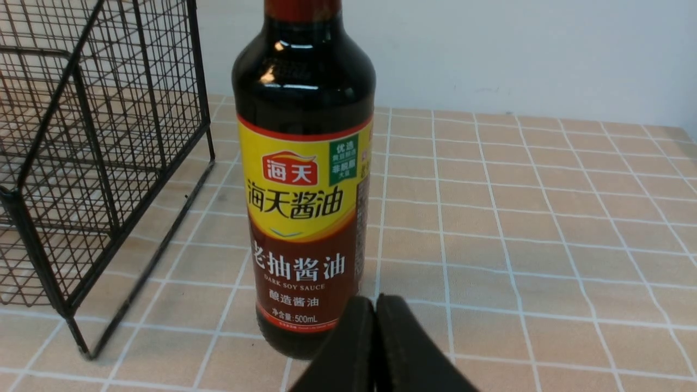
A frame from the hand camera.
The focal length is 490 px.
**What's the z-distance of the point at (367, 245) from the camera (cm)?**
Around 38.4cm.

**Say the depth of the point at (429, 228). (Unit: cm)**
I'd estimate 40.6cm.

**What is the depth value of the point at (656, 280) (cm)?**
36.6cm from the camera.

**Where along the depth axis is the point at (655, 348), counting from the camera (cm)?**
It's about 31.4cm away.

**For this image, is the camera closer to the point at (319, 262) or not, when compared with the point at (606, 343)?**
Yes.

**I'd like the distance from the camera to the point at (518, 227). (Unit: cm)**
Its depth is about 41.3cm.

